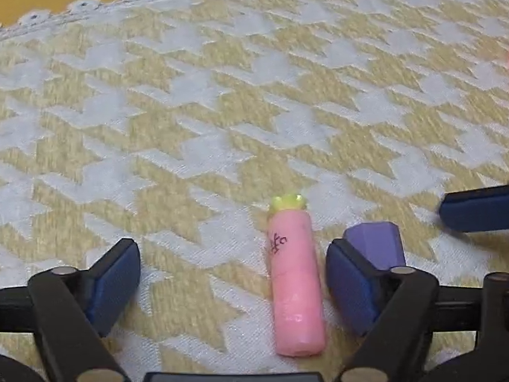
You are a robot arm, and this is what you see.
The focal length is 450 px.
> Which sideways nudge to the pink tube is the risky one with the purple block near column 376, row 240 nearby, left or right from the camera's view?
right
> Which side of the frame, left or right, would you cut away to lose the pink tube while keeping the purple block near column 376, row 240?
left
